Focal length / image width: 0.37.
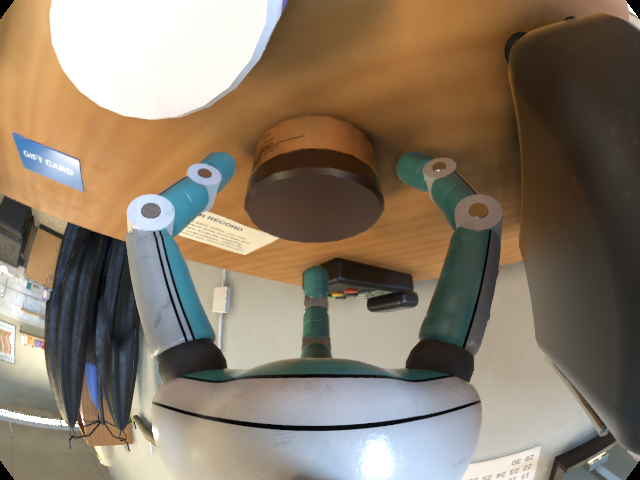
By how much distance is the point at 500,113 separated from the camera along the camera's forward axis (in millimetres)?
90

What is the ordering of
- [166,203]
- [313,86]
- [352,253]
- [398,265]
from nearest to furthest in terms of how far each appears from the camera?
[166,203]
[313,86]
[352,253]
[398,265]

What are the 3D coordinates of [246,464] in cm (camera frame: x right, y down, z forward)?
(-0.9, 2.9, 1.9)

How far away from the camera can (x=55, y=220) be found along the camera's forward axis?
63.70 inches

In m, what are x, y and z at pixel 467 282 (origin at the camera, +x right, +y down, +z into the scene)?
(0.039, 0.011, 0.053)

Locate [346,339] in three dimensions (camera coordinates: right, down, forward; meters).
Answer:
(0.059, 0.220, 0.484)

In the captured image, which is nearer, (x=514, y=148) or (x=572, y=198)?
(x=572, y=198)

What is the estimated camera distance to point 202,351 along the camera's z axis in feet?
0.154

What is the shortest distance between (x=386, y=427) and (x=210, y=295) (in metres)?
0.792

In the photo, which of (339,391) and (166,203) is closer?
(339,391)

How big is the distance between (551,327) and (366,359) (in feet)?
1.353

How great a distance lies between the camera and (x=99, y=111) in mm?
76

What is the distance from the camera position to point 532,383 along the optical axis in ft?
0.885

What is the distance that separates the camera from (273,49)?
7.2cm

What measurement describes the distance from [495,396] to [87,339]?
1204 millimetres

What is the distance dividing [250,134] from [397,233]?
17.7 cm

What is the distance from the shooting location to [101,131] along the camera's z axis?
8.9 centimetres

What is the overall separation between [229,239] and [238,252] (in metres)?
0.041

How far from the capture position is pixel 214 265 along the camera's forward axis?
1.098ft

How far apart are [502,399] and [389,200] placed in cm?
48.4

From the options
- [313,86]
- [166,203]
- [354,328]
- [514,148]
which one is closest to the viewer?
[166,203]

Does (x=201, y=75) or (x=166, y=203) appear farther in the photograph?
(x=166, y=203)

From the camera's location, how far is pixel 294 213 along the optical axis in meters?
0.118
